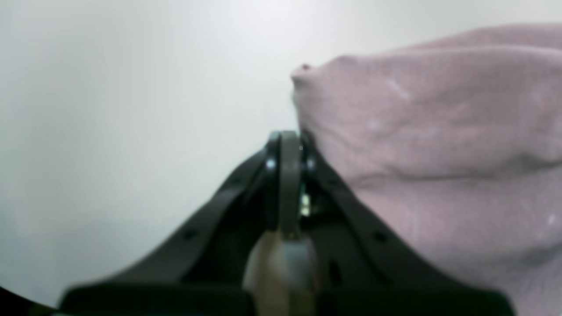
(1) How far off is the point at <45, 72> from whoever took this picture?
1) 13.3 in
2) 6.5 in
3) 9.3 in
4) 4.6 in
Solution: 4) 4.6 in
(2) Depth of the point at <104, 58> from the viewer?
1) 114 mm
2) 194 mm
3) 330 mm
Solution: 1) 114 mm
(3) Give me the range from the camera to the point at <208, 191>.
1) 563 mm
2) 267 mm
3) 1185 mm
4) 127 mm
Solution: 4) 127 mm
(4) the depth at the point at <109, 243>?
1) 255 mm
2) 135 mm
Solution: 2) 135 mm
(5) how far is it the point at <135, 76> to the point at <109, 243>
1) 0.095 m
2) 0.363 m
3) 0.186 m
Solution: 1) 0.095 m
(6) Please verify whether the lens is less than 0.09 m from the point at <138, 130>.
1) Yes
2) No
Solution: 2) No
